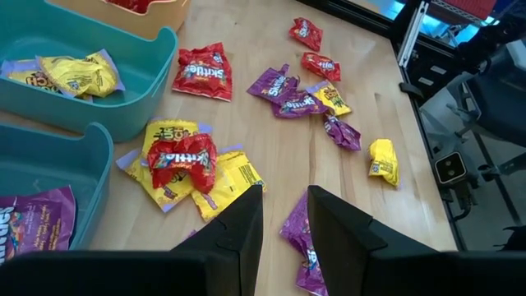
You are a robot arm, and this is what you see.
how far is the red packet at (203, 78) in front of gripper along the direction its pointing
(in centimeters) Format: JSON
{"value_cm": 28.6}

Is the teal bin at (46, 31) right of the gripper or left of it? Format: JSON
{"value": "left"}

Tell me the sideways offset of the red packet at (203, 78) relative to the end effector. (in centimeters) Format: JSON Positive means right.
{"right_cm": -9.7}

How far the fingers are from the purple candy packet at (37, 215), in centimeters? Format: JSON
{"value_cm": 23.7}

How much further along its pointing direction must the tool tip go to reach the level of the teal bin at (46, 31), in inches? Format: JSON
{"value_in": 10.2}

